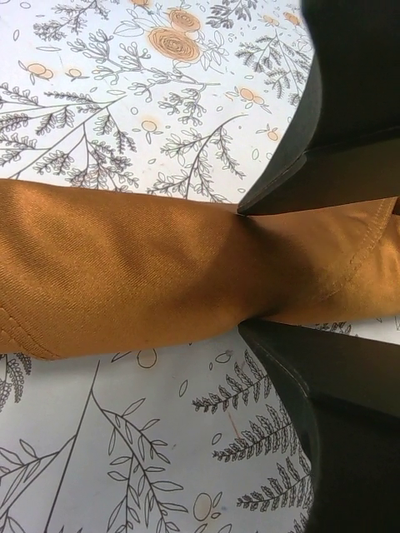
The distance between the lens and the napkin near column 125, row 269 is 11.0 cm.
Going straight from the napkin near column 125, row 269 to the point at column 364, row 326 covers 13.6 cm.
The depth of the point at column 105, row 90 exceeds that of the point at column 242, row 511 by 7.7 cm.
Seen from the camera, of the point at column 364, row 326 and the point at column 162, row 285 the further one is the point at column 364, row 326.
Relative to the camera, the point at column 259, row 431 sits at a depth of 13.3 cm.
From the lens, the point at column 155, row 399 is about 12.5 cm away.
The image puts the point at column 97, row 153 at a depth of 17.1 cm.
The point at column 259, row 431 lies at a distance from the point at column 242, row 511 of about 2.8 cm.
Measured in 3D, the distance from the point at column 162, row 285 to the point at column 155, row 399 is 4.6 cm.
